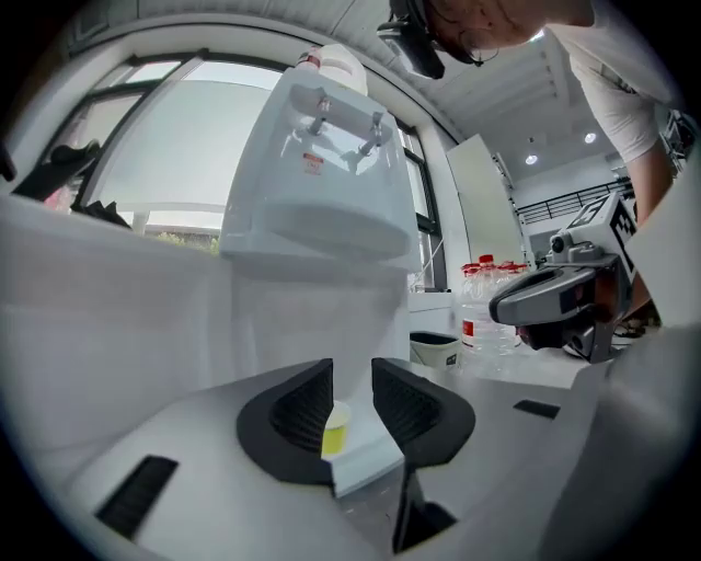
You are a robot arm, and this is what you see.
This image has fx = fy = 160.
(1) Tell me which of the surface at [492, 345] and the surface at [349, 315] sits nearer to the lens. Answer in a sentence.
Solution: Of the two, the surface at [492, 345] and the surface at [349, 315], the one nearest the camera is the surface at [349, 315].
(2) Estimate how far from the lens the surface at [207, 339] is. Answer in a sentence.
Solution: From the viewpoint of this photo, the surface at [207, 339] is 13 cm away.
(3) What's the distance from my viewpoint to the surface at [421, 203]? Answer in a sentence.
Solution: Relative to the camera, the surface at [421, 203] sits at a depth of 147 cm.
